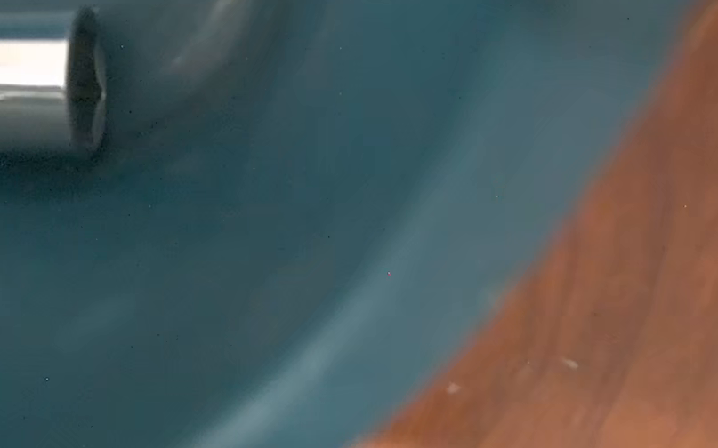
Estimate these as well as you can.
Distance of point [612, 372] from the lens? Reply in plain English.
I'd estimate 5.1 in.
What's the spatial distance between point [711, 249] and point [182, 3]? Reply in plain English.
It's about 3.7 in.
What distance separates point [182, 3] from the camera? Reply in plain English.
About 3.5 in.
